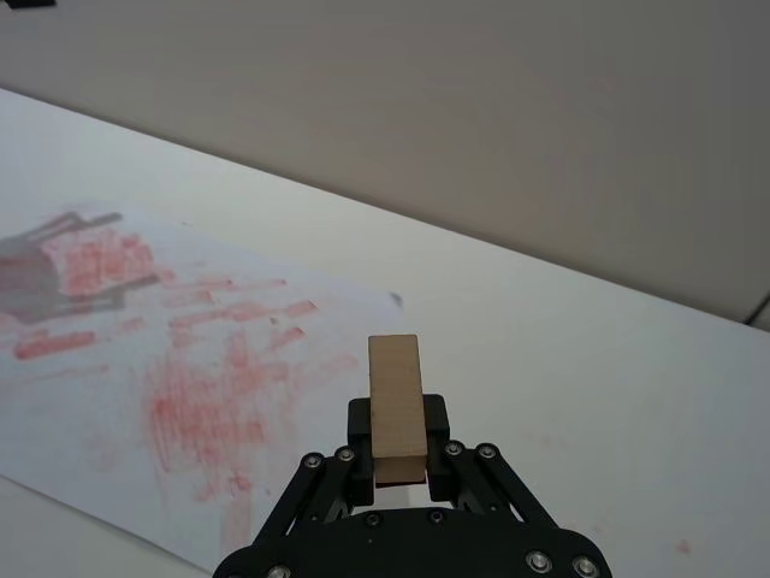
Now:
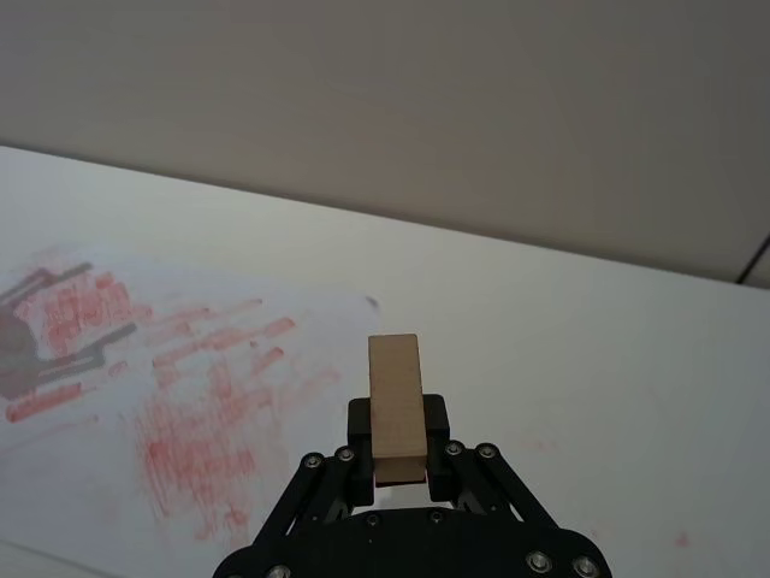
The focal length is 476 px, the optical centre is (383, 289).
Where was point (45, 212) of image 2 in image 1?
[79, 170]
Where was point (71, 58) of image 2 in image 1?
[132, 30]
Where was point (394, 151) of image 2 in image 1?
[433, 159]
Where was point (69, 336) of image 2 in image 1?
[88, 287]
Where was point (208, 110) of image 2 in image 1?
[257, 96]
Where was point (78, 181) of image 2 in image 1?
[115, 147]
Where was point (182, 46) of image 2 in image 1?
[244, 31]
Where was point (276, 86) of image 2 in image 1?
[328, 80]
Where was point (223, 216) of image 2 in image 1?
[254, 199]
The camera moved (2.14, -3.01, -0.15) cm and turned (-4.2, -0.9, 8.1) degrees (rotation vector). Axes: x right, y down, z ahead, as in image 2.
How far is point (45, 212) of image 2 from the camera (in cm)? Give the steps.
In image 1: (79, 170)
Lens distortion: small
Without the rotation = (79, 170) rotated by (4.2, 0.9, -8.1) degrees = (68, 178)
Shift in y = 178 - 212 = -34 px
Pixels from centre = 178 - 289 = -111 px
Depth = (focal length · move down - pixels from centre · move ahead) / shift = (476 · (-3.01) - (-111) · (-0.15)) / (-34) = (-1432.76 - 16.65) / (-34) = -1449.41 / (-34) = 42.6 cm
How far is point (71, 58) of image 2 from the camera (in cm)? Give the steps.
In image 1: (132, 30)
Lens distortion: small
Without the rotation = (132, 30) rotated by (4.2, 0.9, -8.1) degrees = (94, 25)
Shift in y = 25 - 58 = -33 px
Pixels from centre = 25 - 289 = -264 px
Depth = (focal length · move down - pixels from centre · move ahead) / shift = (476 · (-3.01) - (-264) · (-0.15)) / (-33) = (-1432.76 - 39.6) / (-33) = -1472.36 / (-33) = 44.6 cm
